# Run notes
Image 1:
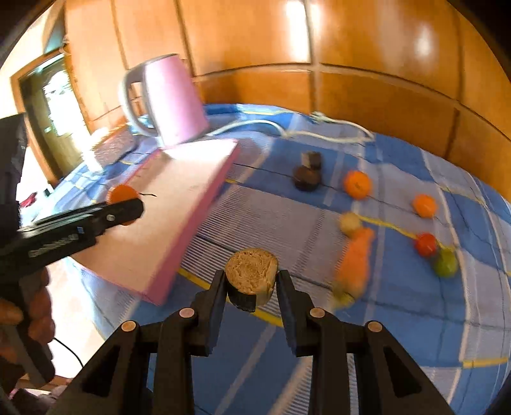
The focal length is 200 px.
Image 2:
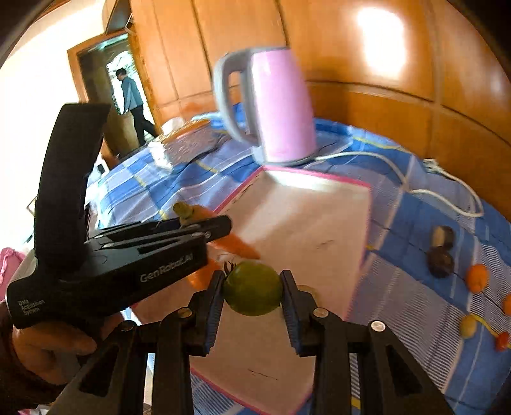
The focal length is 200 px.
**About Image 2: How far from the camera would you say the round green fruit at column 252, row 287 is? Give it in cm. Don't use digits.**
Ten centimetres

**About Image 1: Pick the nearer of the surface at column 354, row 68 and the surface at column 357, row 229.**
The surface at column 357, row 229

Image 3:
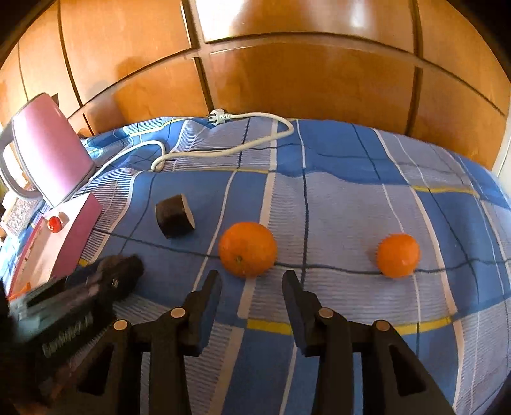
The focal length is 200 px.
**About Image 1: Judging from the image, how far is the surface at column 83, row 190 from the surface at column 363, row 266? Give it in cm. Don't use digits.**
Sixty-eight centimetres

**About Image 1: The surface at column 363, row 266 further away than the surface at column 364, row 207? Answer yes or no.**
No

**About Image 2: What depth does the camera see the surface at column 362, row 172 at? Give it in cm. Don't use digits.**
Thirty centimetres

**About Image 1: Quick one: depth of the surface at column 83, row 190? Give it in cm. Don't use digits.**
Forty-two centimetres

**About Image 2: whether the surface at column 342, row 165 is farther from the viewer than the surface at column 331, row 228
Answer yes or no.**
Yes

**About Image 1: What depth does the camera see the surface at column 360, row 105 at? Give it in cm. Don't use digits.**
Thirty-six centimetres

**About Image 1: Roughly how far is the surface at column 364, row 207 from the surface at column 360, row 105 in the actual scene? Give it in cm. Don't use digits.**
Thirty-two centimetres

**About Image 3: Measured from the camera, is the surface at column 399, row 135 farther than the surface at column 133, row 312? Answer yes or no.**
Yes

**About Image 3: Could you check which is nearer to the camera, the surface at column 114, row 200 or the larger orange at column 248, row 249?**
The larger orange at column 248, row 249

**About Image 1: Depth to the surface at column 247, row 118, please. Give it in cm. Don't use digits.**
Fifty centimetres

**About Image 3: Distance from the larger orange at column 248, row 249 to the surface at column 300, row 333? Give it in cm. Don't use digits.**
Six centimetres

